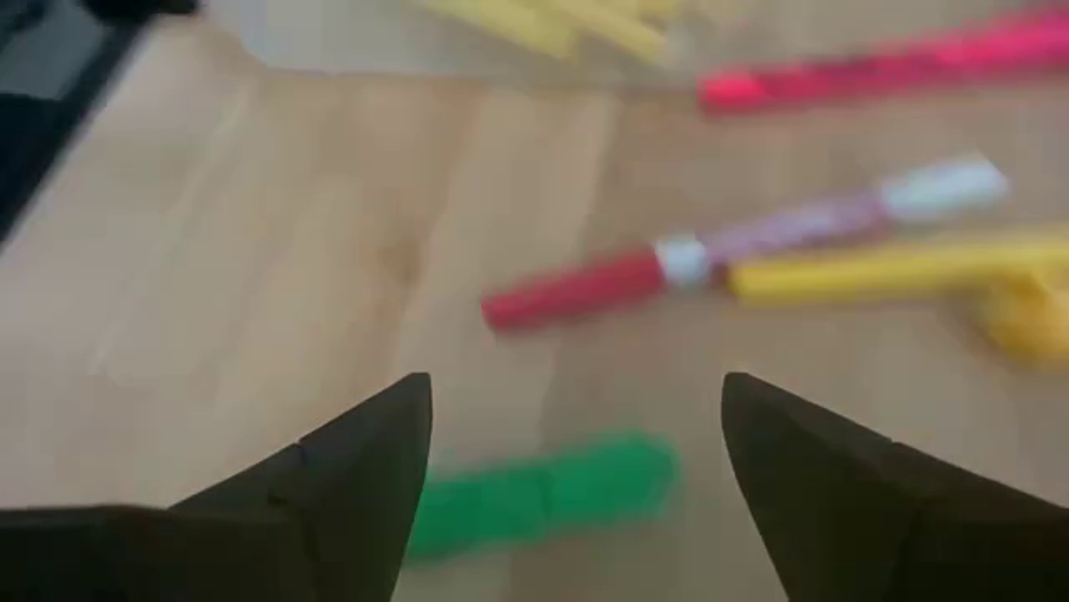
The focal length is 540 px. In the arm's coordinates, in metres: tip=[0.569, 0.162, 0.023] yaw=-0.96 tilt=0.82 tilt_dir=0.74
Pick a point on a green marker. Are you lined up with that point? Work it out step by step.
Green marker: pixel (543, 492)
Going straight down, the gripper lands at: (587, 420)
Error right in the image ≈ -0.009 m
Error up in the image ≈ -0.018 m
Image right, in the arm's axes = (cos(yaw), sin(yaw)) = (cos(-0.96), sin(-0.96)) = (0.574, -0.819)
Image up, in the arm's axes = (-sin(yaw), cos(yaw)) = (0.819, 0.574)
Move = error right × image right + error up × image up = -0.009 × (0.574, -0.819) + (-0.018) × (0.819, 0.574) = (-0.020, -0.003) m
Goal = tip + move = (0.569, 0.162) + (-0.020, -0.003) = (0.549, 0.159) m
Length of the move = √((-0.020)² + (-0.003)²) = 0.02022 m
Lined up (within 0.02 m)? 0.02022 ≥ 0.02, so no
